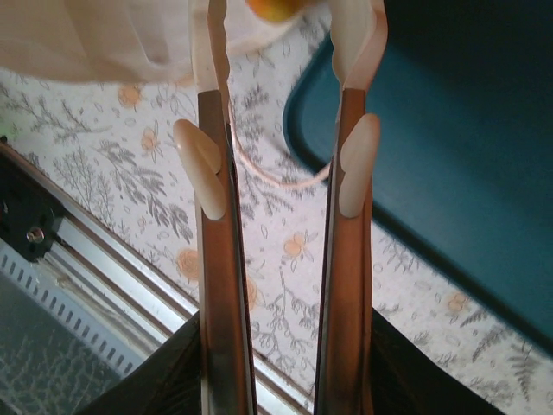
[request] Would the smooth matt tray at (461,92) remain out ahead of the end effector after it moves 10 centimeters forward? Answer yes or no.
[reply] yes
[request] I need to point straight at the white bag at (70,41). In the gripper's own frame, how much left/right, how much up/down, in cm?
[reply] left: 10.5 centimeters, up: 7.2 centimeters
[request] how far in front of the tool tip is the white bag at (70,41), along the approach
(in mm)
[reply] 114 millimeters
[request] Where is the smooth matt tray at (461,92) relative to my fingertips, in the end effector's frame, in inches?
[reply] right: 4.0 inches, up: 1.8 inches, forward: 5.0 inches
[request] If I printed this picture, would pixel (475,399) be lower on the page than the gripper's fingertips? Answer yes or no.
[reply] yes
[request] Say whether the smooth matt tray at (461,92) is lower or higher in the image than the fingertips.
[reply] higher
